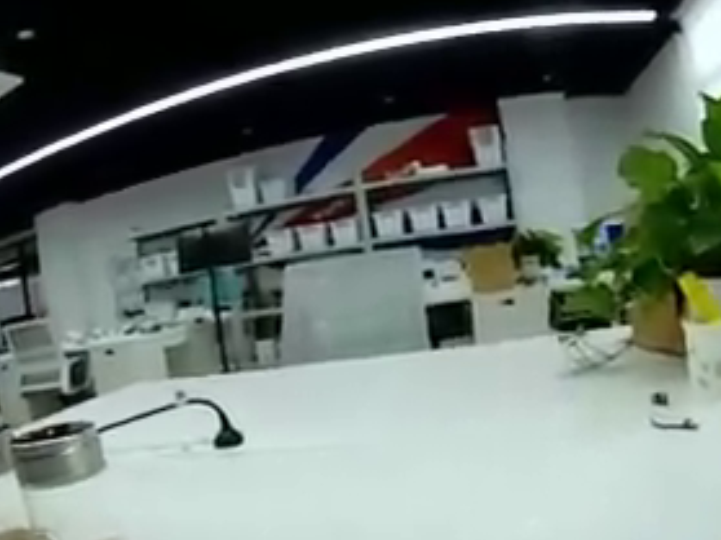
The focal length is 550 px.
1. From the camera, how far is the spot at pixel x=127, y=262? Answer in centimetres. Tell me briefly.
Close to 531.7cm.
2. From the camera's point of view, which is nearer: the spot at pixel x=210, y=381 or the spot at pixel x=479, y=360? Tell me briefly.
The nearer one is the spot at pixel x=479, y=360.
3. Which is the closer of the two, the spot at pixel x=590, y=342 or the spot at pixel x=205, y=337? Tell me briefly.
The spot at pixel x=590, y=342.
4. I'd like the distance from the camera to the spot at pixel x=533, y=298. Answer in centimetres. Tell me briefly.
292.6cm, roughly.
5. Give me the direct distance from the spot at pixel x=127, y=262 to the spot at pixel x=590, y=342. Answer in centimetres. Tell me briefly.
Close to 518.9cm.
